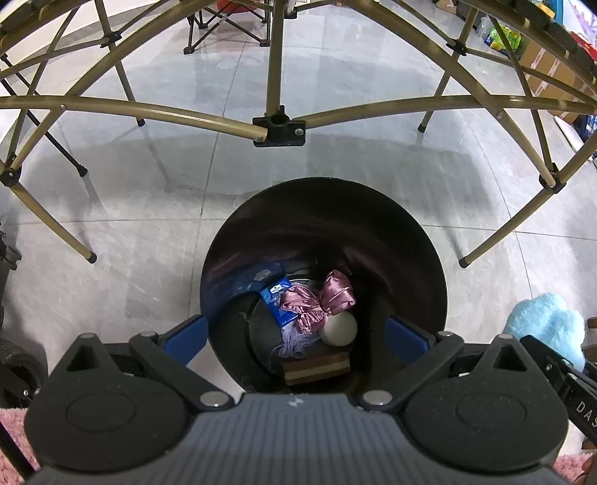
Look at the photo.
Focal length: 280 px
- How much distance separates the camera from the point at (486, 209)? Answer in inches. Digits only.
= 24.5
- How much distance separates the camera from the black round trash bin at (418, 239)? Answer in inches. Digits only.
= 10.2
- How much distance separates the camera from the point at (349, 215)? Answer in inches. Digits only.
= 11.8
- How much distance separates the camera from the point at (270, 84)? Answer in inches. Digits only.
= 9.8
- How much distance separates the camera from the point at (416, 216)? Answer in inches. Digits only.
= 23.2
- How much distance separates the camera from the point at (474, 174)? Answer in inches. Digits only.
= 26.3
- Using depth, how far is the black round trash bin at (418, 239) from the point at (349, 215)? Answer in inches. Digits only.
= 3.2
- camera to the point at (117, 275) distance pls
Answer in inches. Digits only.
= 19.1
